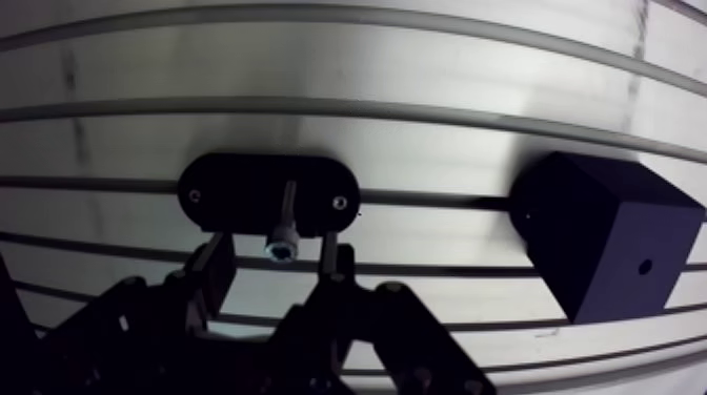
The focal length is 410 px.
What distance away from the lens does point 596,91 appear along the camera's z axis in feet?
0.66

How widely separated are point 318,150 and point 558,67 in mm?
145

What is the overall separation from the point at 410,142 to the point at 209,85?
0.372 feet

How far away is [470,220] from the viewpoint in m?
0.24

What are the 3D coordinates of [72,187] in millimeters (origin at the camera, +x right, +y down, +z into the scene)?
(-189, -14, 227)

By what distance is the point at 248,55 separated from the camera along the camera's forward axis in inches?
7.63

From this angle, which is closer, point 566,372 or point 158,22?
point 158,22

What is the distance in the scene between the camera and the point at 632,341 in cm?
29.9

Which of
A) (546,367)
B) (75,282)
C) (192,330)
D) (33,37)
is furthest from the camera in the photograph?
(546,367)

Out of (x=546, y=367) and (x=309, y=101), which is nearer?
(x=309, y=101)

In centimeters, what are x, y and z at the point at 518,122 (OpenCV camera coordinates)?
(9.9, -5.1, 21.8)

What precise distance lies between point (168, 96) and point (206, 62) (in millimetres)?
30

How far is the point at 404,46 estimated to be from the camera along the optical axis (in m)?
0.19

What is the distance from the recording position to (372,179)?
226 mm

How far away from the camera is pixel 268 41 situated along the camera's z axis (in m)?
0.19

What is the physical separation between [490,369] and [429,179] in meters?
0.18

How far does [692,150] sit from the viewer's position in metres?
0.22

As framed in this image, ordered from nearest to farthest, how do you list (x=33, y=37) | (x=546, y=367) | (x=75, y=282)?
(x=33, y=37)
(x=75, y=282)
(x=546, y=367)

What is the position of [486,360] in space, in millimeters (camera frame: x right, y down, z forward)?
(111, 123, 295)

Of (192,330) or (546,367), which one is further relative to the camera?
(546,367)

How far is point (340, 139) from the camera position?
0.709 ft

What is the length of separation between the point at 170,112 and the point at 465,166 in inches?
6.71

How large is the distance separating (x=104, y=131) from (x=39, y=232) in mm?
113
